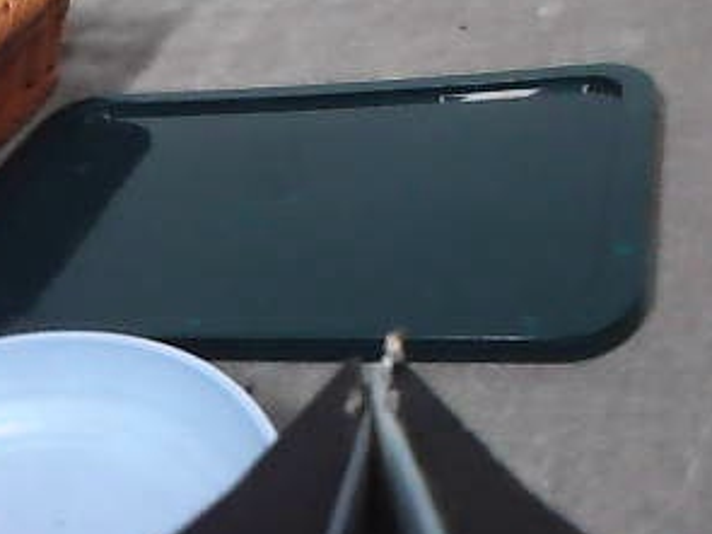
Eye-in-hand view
The camera's distance to pixel <696, 283> comes out to 325 mm.
The camera's distance to pixel <667, 37> comes out to 446 mm.
Measured from the camera, the farther of pixel <13, 254> and pixel <170, 445> is pixel <13, 254>.
From the dark tray at <307, 218> to pixel <462, 230> it is 59 mm.
The distance between the lens and pixel <590, 349> is 312 mm.
The real-world distance between pixel <696, 283> and pixel <170, 445> is approximately 161 mm.
